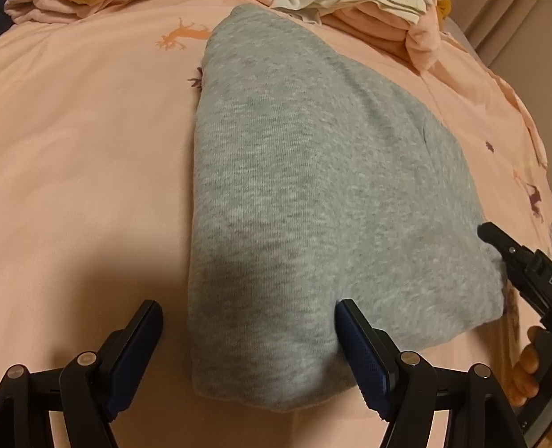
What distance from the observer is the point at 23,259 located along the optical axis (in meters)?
0.095

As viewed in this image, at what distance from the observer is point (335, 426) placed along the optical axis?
112 millimetres

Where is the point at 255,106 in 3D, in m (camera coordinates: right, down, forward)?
(-0.009, -0.058, 0.125)

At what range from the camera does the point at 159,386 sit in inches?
3.82

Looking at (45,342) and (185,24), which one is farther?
(185,24)

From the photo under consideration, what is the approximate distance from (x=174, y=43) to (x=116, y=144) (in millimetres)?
145

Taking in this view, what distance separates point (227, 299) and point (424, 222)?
131 millimetres

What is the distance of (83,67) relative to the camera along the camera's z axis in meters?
0.164

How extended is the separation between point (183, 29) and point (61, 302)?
0.930 feet

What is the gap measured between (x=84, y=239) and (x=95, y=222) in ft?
0.036

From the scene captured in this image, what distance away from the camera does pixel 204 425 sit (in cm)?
9.5

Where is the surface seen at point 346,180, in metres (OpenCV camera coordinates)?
(0.036, -0.022, 0.135)

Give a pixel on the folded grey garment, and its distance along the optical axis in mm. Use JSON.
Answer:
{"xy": [322, 202], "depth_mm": 112}

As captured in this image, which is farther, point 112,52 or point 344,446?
point 112,52

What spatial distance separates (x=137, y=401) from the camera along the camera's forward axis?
9.0 cm

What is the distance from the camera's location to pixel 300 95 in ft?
0.440

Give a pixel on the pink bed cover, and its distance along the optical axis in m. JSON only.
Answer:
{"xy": [51, 175], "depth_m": 0.120}

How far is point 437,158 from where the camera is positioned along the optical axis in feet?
0.615

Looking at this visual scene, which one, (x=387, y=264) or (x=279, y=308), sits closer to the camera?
(x=279, y=308)
